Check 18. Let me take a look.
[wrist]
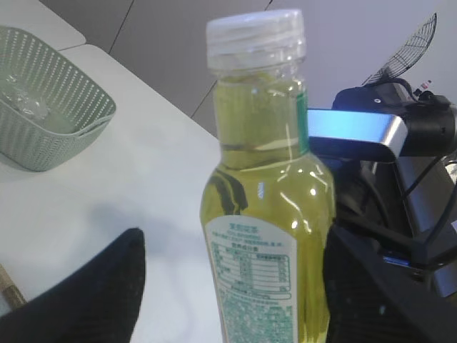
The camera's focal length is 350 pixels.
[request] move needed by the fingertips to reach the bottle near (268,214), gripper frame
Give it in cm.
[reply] 1.2 cm right, 1.0 cm up and 0.8 cm forward
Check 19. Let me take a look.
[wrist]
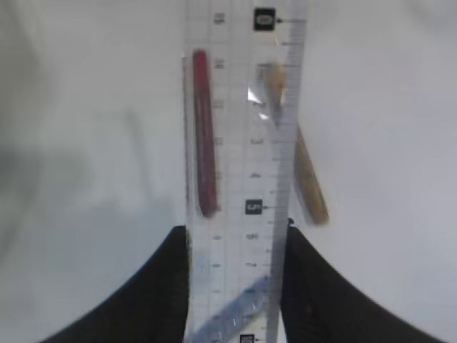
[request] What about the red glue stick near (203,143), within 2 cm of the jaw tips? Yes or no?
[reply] No
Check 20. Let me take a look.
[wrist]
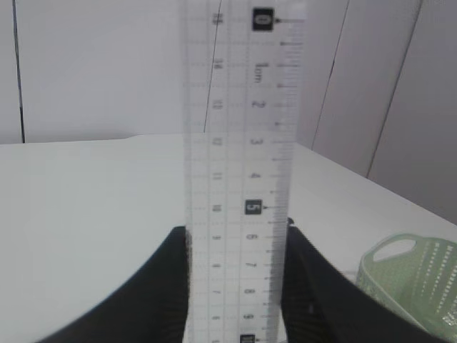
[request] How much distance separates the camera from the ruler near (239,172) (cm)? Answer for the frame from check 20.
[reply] 10.3 cm
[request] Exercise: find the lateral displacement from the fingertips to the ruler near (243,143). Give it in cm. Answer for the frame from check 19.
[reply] 0.2 cm right
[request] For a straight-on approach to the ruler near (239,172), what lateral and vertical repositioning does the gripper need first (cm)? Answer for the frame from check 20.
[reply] 0.1 cm right and 3.2 cm up
